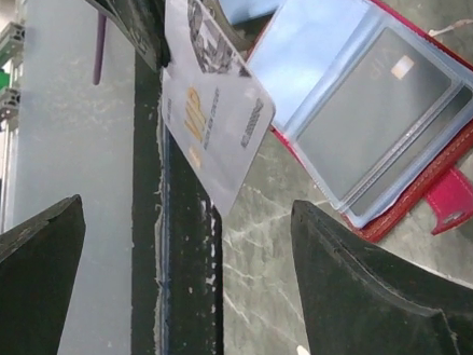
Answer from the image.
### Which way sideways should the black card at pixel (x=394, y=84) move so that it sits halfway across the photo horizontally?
Left

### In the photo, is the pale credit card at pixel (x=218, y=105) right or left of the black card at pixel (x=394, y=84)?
Left

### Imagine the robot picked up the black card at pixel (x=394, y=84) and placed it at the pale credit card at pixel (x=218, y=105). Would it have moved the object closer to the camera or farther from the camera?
Closer

